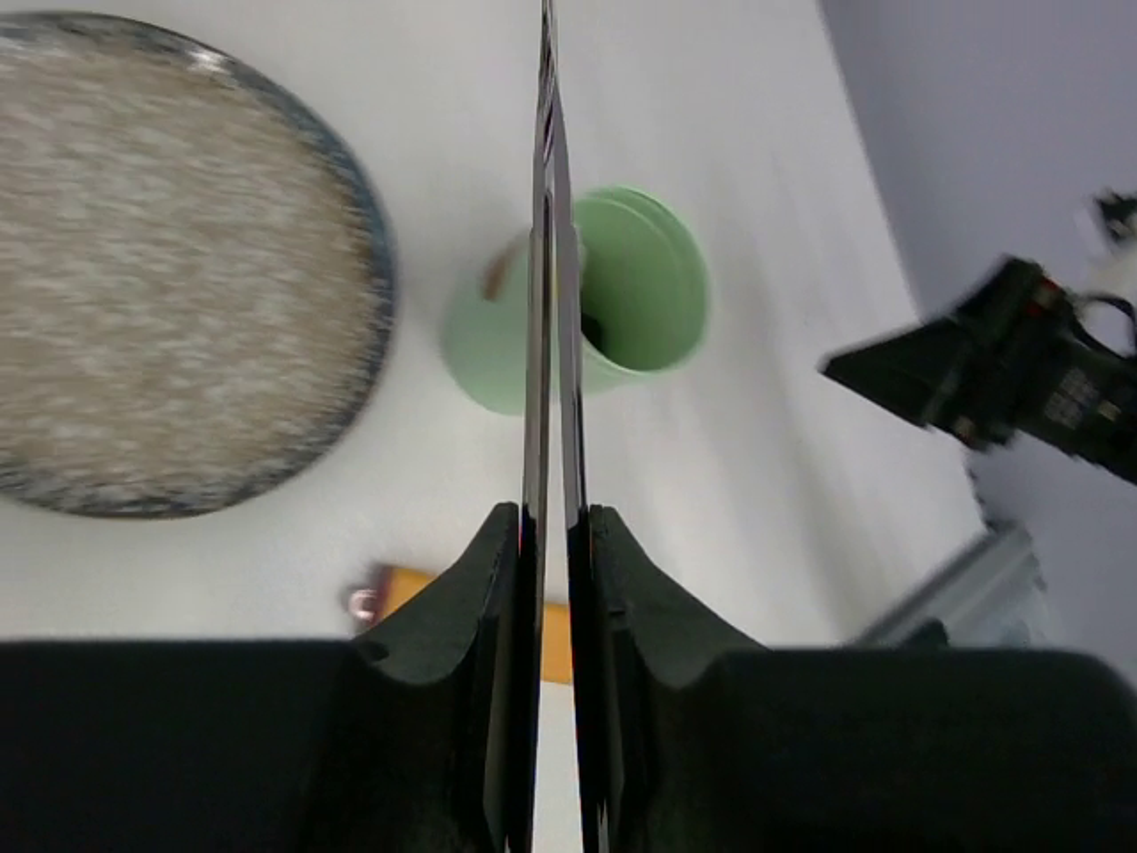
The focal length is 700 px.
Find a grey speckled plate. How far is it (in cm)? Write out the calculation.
Location: (199, 253)
Endpoints: (198, 43), (198, 512)
Apparent size = 512 − 43 = 469 px
Physical size ≈ 27.0 cm
Depth = focal length × physical size ÷ apparent size = 700 × 27.0 ÷ 469 = 40.3 cm
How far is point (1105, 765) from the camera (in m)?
0.031
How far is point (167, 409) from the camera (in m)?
0.378
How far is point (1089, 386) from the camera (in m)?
0.360
